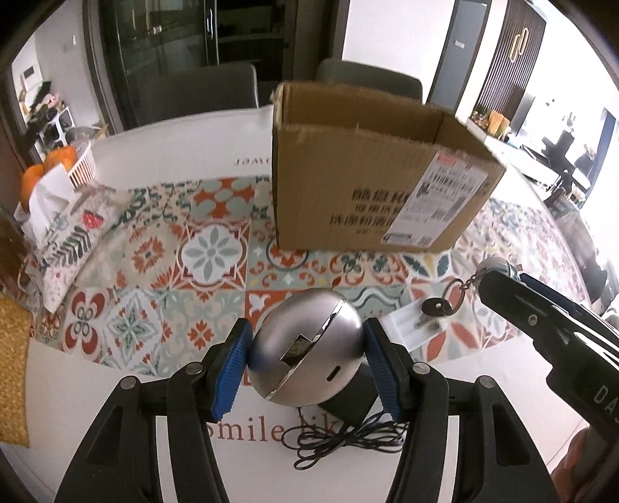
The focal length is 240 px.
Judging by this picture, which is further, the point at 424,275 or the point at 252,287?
the point at 424,275

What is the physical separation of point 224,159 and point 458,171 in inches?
14.11

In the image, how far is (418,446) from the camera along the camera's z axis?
42 millimetres

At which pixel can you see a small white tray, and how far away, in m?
[406, 325], 0.229 m

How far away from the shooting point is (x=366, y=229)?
0.24 m

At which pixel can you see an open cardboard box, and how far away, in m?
(368,170), 0.182 m

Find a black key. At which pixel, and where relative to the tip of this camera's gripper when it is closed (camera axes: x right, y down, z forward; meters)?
(437, 307), offset (0.148, 0.015, 0.107)

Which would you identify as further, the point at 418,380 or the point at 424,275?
the point at 424,275

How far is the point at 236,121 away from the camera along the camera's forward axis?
0.46 metres

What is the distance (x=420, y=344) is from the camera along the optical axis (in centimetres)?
22.9

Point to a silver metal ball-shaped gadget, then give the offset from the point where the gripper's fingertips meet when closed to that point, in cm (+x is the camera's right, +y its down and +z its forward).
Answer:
(305, 348), offset (0.0, 0.1, -3.4)

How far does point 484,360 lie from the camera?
217 millimetres

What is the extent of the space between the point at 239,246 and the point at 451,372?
29.1 centimetres

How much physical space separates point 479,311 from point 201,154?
1.702 ft

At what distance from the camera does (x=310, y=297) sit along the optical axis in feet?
0.35

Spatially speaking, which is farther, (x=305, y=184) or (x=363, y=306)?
(x=363, y=306)

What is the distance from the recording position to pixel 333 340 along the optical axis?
10.0 cm

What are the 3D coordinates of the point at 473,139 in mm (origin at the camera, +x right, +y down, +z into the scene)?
(203, -151, 208)

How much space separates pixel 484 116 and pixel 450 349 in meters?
2.80

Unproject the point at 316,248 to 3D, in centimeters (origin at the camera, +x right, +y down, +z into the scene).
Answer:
(1.1, -1.6, 27.2)

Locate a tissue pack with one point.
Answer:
(65, 231)

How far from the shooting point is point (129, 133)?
1.487 feet
